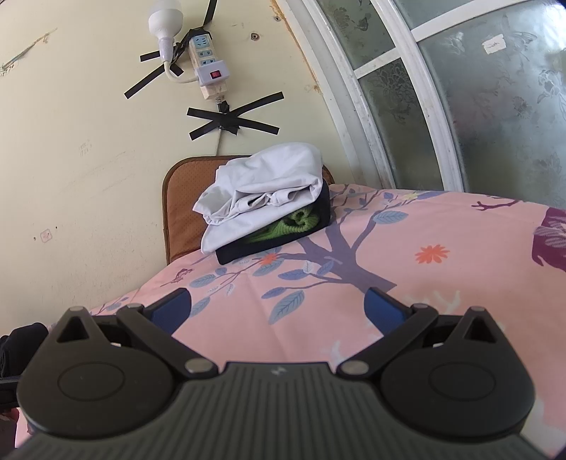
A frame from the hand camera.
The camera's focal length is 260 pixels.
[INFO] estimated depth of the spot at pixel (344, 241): 11.8in
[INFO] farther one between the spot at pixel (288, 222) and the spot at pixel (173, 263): The spot at pixel (173, 263)
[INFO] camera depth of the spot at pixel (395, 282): 7.7in
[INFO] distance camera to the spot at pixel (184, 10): 17.6in
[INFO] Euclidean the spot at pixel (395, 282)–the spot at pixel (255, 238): 8.4in
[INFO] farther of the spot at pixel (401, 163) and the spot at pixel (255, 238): The spot at pixel (401, 163)
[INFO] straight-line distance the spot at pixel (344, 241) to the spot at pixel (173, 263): 13.9in
